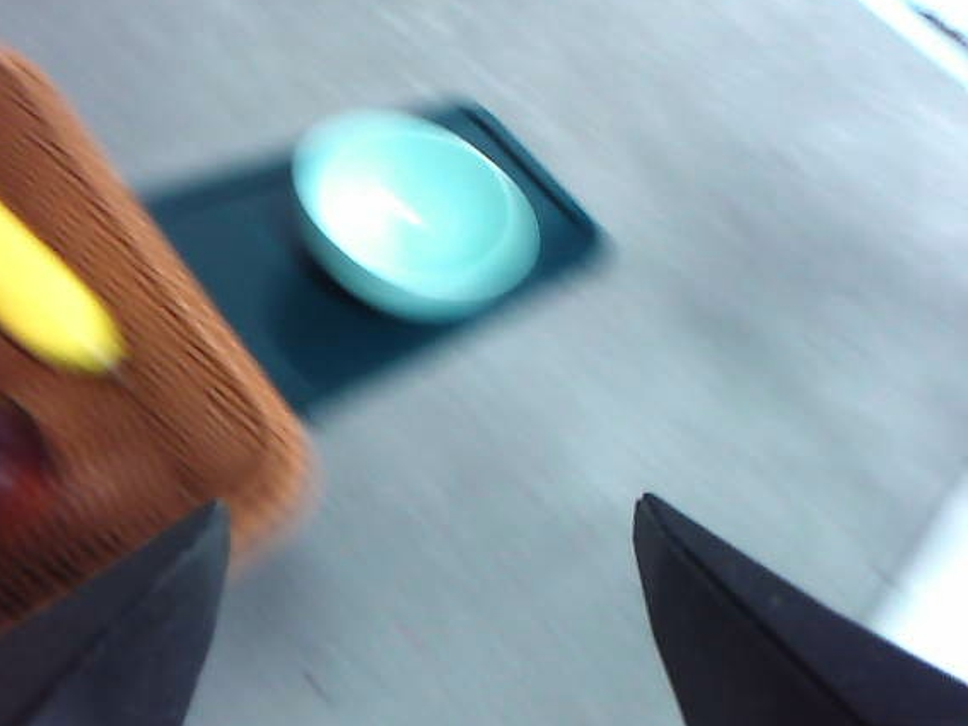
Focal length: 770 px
- What is the forward (approach-axis) distance from the jaw tips to the black tray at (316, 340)? (in m)
- 0.275 m
- How far across, left or right, is the black tray from the jaws? (in m)
- 0.063 m left
